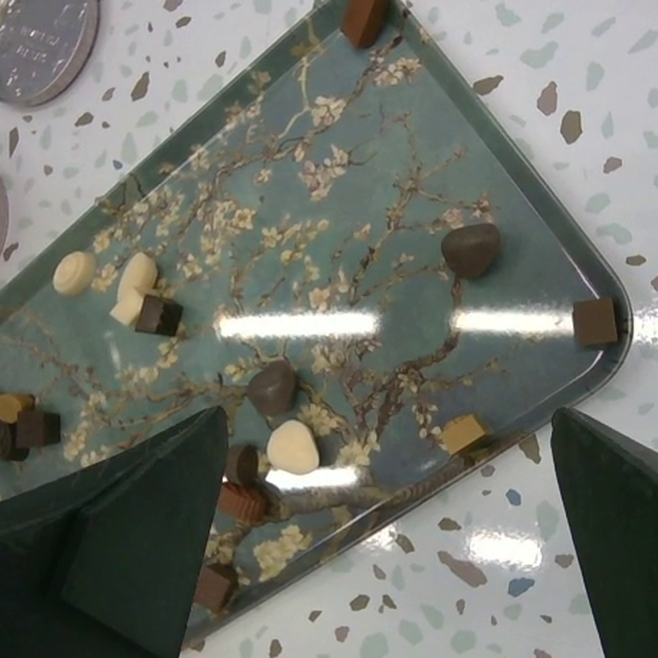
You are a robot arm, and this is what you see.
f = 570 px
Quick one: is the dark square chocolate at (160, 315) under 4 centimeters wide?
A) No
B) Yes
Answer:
B) Yes
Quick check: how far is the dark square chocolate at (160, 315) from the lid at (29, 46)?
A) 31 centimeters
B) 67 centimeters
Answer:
A) 31 centimeters
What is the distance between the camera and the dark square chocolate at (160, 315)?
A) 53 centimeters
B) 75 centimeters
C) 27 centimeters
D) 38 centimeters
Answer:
D) 38 centimeters
